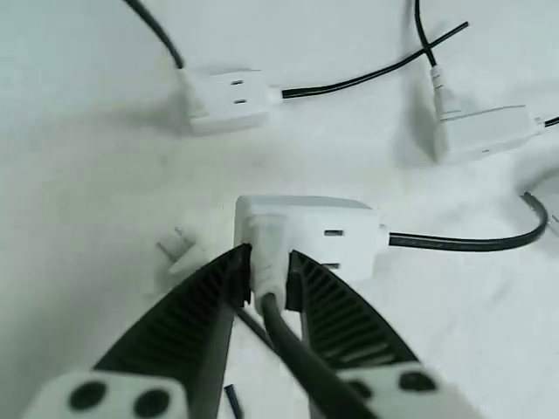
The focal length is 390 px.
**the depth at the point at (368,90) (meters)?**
Somewhere near 0.256 m.

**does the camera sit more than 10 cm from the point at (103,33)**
yes

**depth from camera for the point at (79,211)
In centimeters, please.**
Maybe 22.8 cm.

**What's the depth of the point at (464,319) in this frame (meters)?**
The point at (464,319) sits about 0.233 m away.

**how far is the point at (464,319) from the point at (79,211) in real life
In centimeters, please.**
23.3 cm or so.

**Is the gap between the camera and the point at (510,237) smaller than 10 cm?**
no

